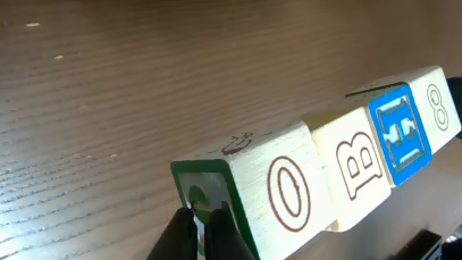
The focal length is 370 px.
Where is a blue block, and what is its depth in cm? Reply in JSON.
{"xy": [393, 108], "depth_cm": 12.6}
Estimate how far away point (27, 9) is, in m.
0.159
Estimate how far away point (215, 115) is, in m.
0.235
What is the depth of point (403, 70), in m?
0.392
